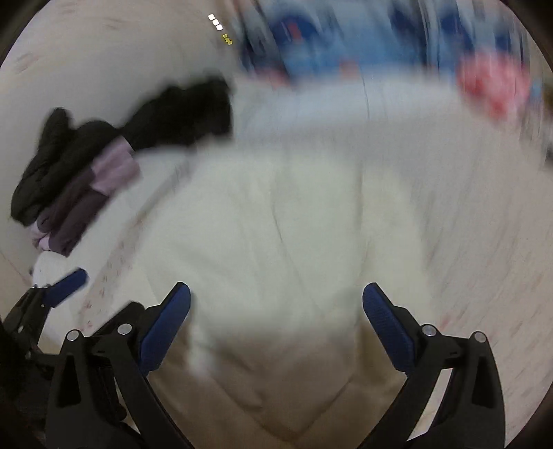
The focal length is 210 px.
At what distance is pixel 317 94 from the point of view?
64.2 centimetres

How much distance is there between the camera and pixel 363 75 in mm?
675

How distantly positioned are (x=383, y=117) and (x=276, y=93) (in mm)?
483

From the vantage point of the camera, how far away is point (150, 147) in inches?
24.84

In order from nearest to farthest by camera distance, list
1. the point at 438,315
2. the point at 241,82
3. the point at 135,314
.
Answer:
the point at 135,314, the point at 438,315, the point at 241,82

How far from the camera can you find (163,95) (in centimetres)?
62.2

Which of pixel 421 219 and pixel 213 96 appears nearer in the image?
pixel 421 219

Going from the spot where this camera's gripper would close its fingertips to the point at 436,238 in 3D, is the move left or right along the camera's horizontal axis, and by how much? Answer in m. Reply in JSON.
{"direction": "right", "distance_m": 0.201}

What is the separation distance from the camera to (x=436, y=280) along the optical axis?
17.9cm

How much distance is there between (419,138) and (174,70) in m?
1.253

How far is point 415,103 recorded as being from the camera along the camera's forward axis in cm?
46.7

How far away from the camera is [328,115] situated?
0.569 meters

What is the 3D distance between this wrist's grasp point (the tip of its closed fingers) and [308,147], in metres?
0.417

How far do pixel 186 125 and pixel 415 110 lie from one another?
74.0 centimetres

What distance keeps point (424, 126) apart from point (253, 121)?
549mm

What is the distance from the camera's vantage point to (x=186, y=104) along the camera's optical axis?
0.576 m

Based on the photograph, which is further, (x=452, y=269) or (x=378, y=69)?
(x=378, y=69)

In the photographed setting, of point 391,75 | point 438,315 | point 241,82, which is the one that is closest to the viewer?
point 438,315

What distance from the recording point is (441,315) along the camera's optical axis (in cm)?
15.3

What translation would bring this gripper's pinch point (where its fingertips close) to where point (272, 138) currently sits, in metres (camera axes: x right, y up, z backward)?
(-0.008, 0.283, -0.440)

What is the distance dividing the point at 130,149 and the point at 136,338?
568mm

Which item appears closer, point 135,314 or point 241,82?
point 135,314

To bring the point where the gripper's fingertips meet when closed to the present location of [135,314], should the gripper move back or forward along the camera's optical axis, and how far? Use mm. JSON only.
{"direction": "back", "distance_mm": 23}

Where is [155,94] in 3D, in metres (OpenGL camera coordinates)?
(-0.468, 0.514, -0.625)

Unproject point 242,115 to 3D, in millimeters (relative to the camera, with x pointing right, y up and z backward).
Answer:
(-121, 409, -712)

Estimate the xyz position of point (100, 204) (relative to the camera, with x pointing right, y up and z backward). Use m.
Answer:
(-0.427, 0.053, -0.393)

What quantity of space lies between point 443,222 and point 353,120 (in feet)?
1.335
